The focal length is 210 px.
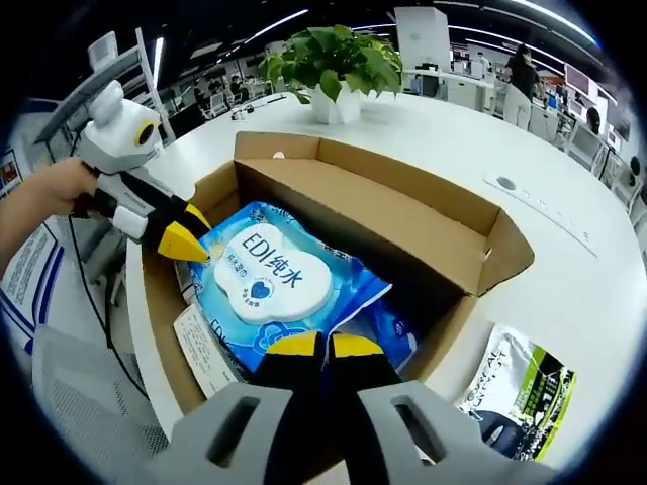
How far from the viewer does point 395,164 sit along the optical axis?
253 millimetres

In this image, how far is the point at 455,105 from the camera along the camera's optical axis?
2.033 feet

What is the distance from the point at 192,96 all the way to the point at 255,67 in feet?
6.338

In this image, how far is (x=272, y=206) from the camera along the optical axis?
0.675 feet

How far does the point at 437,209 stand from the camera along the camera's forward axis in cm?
22.7

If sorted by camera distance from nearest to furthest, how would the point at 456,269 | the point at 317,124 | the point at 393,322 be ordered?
the point at 456,269 < the point at 393,322 < the point at 317,124

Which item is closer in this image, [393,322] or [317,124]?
[393,322]

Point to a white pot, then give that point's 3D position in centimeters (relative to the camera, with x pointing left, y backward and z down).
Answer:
[338, 107], at (-3.5, -48.8, -34.7)

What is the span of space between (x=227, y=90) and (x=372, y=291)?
6375mm

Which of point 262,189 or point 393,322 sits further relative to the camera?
point 262,189

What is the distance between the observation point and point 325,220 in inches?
6.26

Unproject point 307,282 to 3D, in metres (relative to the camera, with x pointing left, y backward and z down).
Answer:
(0.011, -0.140, 0.029)

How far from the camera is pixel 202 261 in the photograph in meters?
0.169

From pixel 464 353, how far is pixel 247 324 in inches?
6.99

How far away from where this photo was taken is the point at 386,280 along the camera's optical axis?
0.444ft

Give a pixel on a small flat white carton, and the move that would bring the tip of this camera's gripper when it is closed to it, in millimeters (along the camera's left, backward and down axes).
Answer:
[203,348], offset (93, 15, 19)

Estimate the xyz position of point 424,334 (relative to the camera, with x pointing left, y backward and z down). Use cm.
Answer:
(-6.3, -11.4, 6.1)

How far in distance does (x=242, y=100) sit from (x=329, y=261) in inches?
226.65

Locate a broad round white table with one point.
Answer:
(596, 273)

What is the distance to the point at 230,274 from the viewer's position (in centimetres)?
15.9

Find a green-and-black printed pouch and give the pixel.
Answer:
(522, 394)
